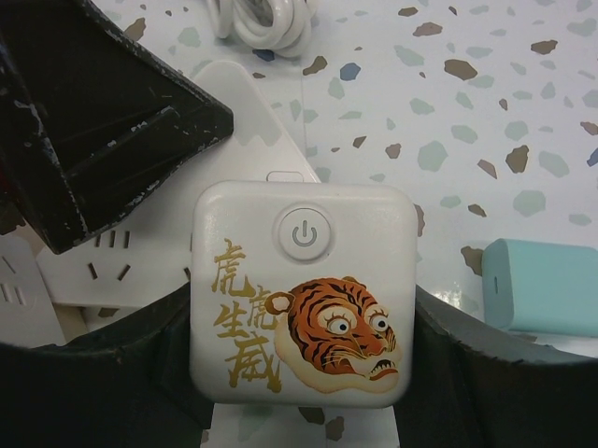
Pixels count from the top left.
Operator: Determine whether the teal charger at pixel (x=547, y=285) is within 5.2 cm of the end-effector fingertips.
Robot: nope
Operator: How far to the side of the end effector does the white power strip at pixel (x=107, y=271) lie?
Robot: 8.3 cm left
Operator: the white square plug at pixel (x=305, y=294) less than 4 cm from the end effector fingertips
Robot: nope
